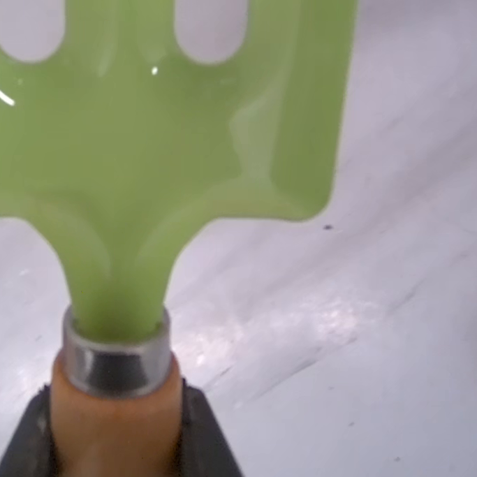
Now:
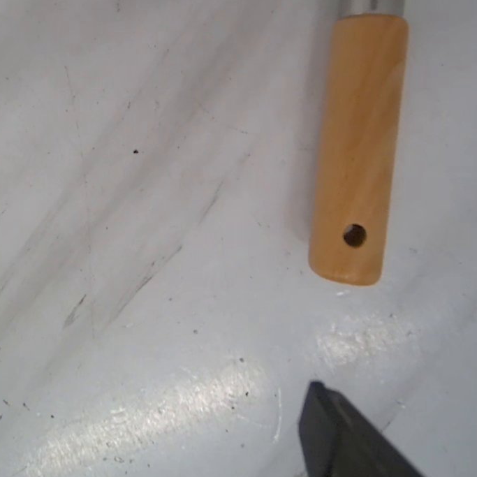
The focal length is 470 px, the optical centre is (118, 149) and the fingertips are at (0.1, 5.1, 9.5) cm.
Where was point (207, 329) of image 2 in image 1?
[366, 424]
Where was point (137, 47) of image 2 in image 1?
[357, 111]
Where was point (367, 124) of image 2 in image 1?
out of view
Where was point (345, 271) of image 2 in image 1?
out of view
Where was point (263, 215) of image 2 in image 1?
[463, 321]
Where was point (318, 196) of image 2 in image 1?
out of view
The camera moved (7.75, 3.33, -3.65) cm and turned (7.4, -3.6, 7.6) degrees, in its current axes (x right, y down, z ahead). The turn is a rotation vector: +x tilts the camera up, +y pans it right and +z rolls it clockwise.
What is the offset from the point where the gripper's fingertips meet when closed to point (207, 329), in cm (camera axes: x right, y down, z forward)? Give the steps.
Match in image 1: (366, 424)
Lens distortion: small
Corrected for the turn = (366, 424) rotated by (-7.4, 3.6, -7.6) degrees = (473, 483)
Shift in x = 473 - 207 = 266 px
Pixels from centre = 473 - 118 = 355 px
Depth = (focal length · move right - pixels from centre · move ahead) / shift = (470 · 7.75 - 355 · (-3.65)) / 266 = (3642.5 - (-1295.75)) / 266 = 4938.25 / 266 = 18.6 cm
Right of the camera ≈ 3.5 cm
Down from the camera ≈ 6.7 cm
From the fingertips = (right, down, depth) - fingertips = (3.5, 6.7, 18.6) - (0.1, 5.1, 9.5) = (3.4, 1.6, 9.1) cm
If I closed now, would that point be between the fingertips? no
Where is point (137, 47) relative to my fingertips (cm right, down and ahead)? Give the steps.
Match in image 1: (357, 111)
Lens distortion: small
Corrected for the turn = (357, 111) rotated by (-7.4, 3.6, -7.6) degrees = (390, 137)
Shift in x = 390 - 137 = 253 px
Pixels from centre = 390 - 118 = 272 px
Depth = (focal length · move right - pixels from centre · move ahead) / shift = (470 · 7.75 - 272 · (-3.65)) / 253 = (3642.5 - (-992.8)) / 253 = 4635.3 / 253 = 18.3 cm
Right of the camera ≈ 0.8 cm
Down from the camera ≈ -3.7 cm
From the fingertips = (right, down, depth) - fingertips = (0.8, -3.7, 18.3) - (0.1, 5.1, 9.5) = (0.7, -8.8, 8.8) cm
If I closed now, would that point be between the fingertips? no
